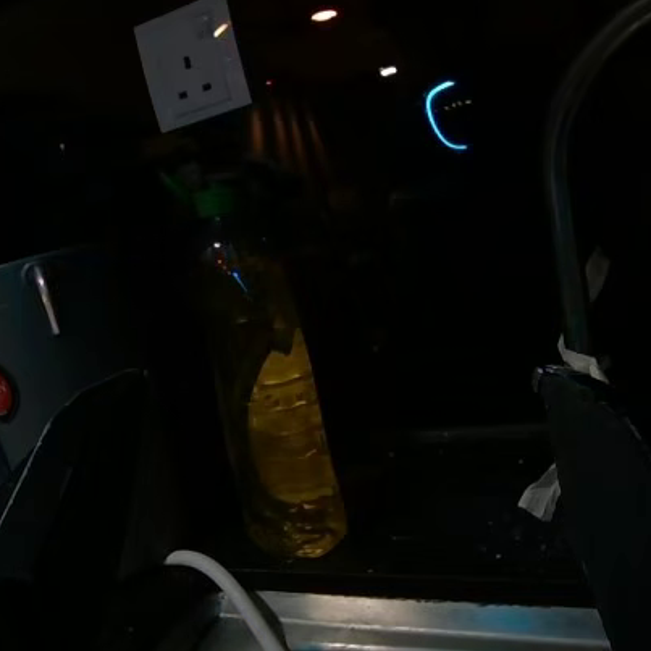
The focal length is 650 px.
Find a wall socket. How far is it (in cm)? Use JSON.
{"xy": [186, 47], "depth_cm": 47.8}
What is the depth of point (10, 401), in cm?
43.8
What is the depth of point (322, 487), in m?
0.45
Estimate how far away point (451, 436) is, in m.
0.48
